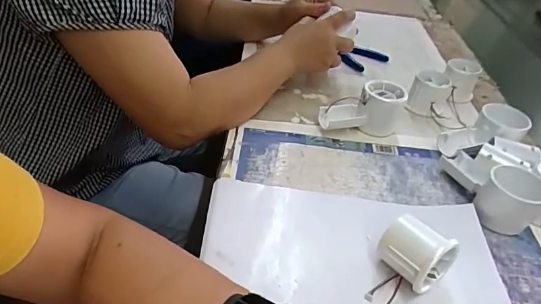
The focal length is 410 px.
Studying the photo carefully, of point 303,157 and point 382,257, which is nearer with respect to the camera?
point 382,257

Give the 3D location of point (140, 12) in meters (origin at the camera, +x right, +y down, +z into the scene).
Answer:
(-0.141, -0.151, 0.443)

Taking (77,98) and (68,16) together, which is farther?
(77,98)

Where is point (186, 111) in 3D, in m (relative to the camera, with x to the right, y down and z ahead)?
(-0.102, -0.048, 0.491)

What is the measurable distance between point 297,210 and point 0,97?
424 millimetres

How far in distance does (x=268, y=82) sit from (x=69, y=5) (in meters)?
0.252

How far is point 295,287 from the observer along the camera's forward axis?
37.4 cm

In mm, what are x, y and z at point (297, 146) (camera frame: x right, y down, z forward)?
(35, -6, 529)

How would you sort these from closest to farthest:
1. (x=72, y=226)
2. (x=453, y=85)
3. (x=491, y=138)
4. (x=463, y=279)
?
(x=72, y=226) < (x=463, y=279) < (x=491, y=138) < (x=453, y=85)

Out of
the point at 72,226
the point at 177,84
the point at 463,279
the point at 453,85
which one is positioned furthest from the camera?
the point at 453,85

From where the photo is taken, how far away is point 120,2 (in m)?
0.420

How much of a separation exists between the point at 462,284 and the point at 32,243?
0.374 meters

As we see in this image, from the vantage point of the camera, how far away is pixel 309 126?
1.865 feet

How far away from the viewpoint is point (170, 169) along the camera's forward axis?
0.734 m

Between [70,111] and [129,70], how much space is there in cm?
14.7

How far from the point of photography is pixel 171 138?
499 mm

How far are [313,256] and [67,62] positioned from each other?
370mm

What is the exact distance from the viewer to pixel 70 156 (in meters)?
0.571

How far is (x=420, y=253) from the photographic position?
36.4 cm

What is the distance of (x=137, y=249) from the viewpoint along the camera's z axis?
0.316m

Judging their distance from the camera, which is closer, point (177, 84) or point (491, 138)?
point (177, 84)

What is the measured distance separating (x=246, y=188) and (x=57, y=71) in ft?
0.923

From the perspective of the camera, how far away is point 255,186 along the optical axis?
1.519 feet
